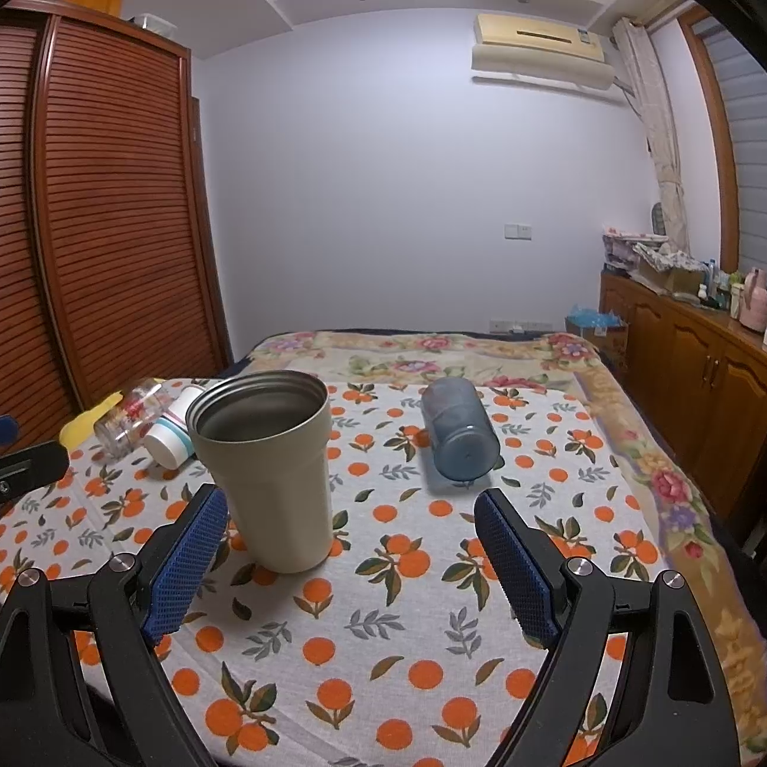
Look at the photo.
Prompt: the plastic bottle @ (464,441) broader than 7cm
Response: No

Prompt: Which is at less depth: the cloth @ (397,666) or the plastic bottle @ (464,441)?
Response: The cloth

